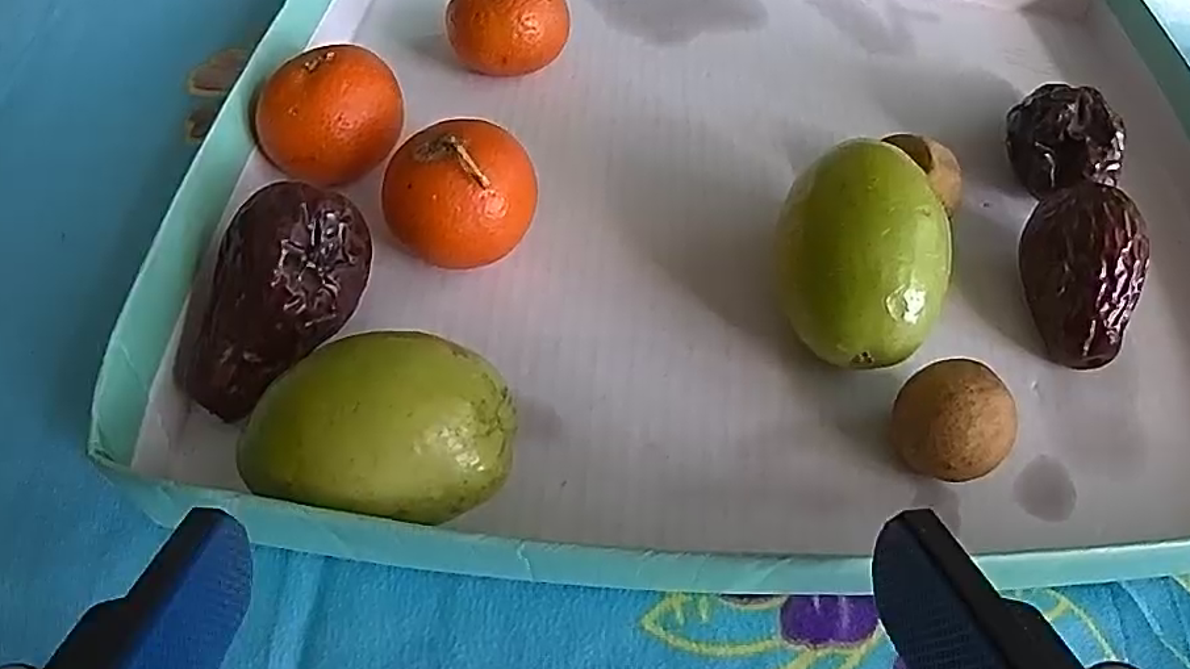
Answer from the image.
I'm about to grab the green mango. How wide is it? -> 3.3 centimeters.
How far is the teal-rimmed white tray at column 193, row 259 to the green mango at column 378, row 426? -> 7.8 centimeters.
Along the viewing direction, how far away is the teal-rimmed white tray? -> 17.9 centimeters.
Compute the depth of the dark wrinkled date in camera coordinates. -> 16.6 centimeters.
